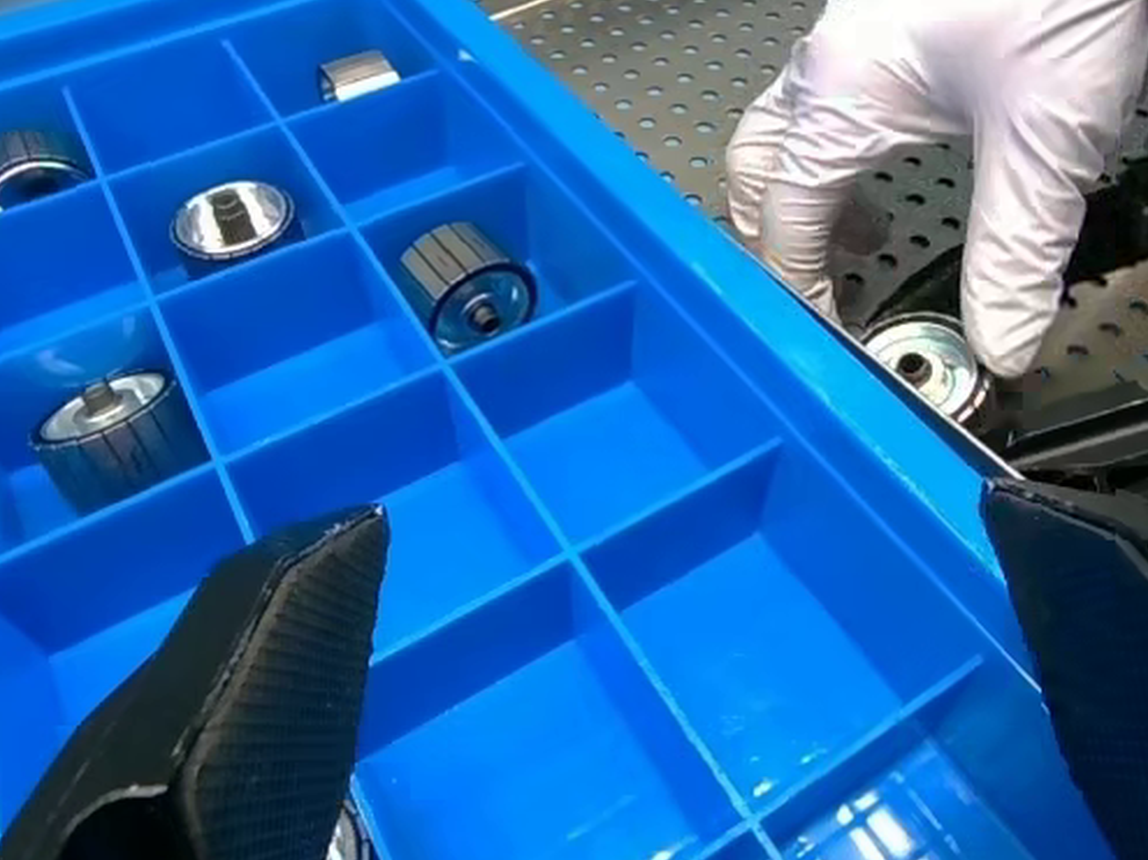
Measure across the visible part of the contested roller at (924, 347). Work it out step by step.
True size ≈ 3.1 cm
Opposite edges: (891, 319), (983, 397)
Size in the image = √((983 − 891)² + (397 − 319)²) = 121 px
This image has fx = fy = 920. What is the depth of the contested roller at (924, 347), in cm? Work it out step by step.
Depth = focal length × true size / size in the image = 920 × 3.1 / 121 = 23.6 cm
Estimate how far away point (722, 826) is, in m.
0.156
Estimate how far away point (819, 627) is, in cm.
19.6
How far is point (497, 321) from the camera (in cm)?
23.8
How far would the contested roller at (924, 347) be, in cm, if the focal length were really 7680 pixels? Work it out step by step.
Depth = focal length × true size / size in the image = 7680 × 3.1 / 121 = 196.8 cm
